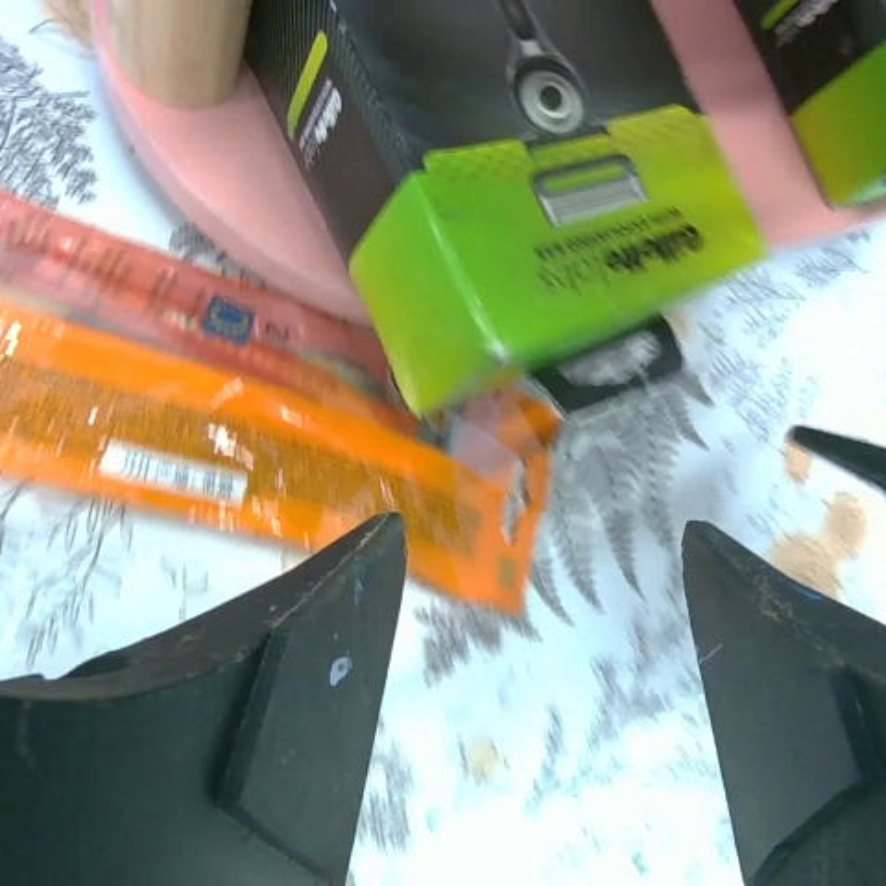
Operator: Must the jaws be moved left so they line up with the orange packet seen at (85, 410)?
Options: No | Yes
Robot: Yes
Operator: How far must the jaws travel forward to reach the level of the orange packet seen at (85, 410)?
Options: 3.4 cm | 1.6 cm
Robot: 3.4 cm
